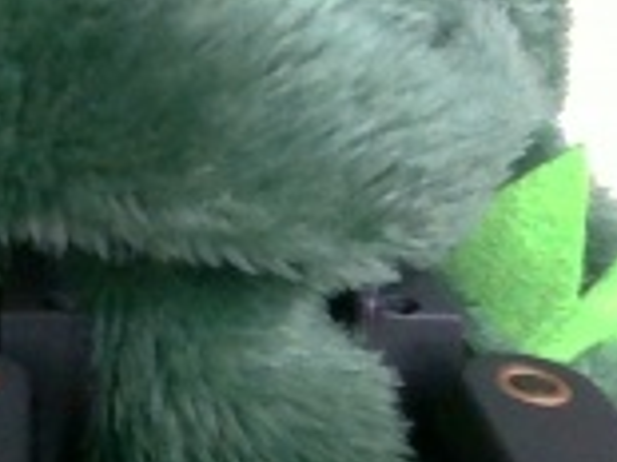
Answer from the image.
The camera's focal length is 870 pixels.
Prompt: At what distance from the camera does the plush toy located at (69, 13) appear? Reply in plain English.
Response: The z-distance from the camera to the plush toy located at (69, 13) is 6.9 cm.

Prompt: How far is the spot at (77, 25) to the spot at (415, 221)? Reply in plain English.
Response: The real-world distance between the spot at (77, 25) and the spot at (415, 221) is approximately 3.5 cm.

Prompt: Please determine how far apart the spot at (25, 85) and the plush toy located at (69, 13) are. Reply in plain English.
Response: The estimated distance from the plush toy located at (69, 13) to the spot at (25, 85) is 0.7 cm.

